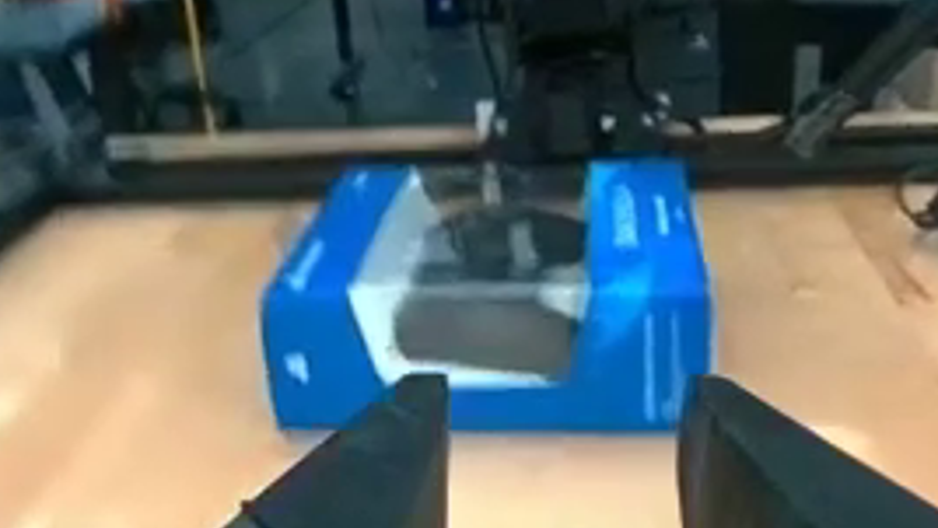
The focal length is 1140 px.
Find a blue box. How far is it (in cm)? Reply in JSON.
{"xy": [540, 305], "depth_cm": 45.8}
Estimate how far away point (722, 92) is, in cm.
112.2
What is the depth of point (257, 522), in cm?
7.4
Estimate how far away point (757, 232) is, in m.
0.66
